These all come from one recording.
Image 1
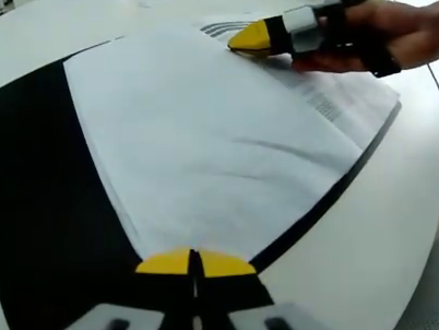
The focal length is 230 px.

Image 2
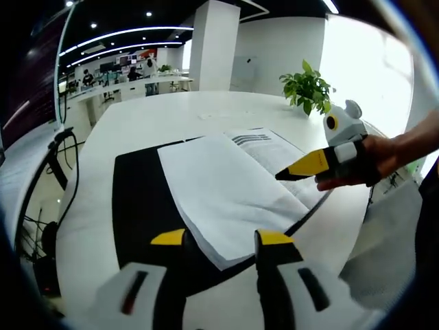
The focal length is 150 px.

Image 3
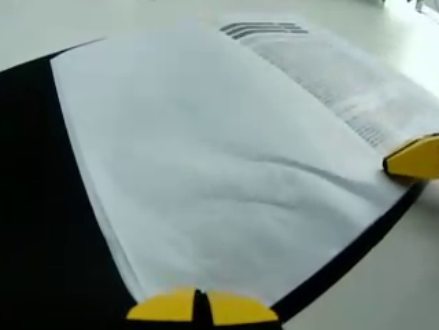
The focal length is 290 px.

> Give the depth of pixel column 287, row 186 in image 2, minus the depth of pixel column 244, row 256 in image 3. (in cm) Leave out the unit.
12.2
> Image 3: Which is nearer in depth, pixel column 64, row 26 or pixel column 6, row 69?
pixel column 6, row 69
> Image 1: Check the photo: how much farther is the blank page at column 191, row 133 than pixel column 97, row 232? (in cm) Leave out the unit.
5.0
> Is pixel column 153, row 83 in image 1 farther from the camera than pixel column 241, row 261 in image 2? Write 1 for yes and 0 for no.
1
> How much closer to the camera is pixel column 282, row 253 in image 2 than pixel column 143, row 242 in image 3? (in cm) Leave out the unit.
6.4
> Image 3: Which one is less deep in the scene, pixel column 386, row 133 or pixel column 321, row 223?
pixel column 321, row 223
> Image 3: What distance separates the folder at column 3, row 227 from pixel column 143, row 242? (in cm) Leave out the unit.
8.5
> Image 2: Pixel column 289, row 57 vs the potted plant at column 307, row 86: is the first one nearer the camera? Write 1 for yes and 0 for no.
0
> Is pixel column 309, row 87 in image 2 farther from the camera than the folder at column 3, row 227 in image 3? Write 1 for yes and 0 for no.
1
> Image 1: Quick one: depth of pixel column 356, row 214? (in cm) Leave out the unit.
15.4
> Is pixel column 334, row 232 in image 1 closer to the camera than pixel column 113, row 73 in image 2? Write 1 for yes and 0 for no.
1
